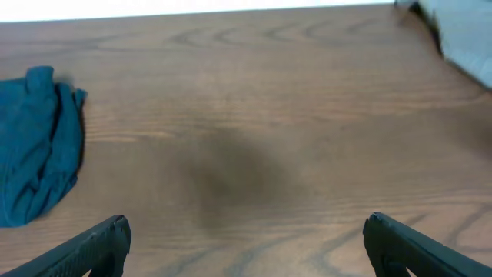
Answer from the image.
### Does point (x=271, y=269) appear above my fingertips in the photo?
no

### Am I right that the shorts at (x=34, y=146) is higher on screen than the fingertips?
yes

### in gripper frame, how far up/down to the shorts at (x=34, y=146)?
down by 3.8 inches

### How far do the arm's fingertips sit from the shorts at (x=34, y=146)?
16.1 inches

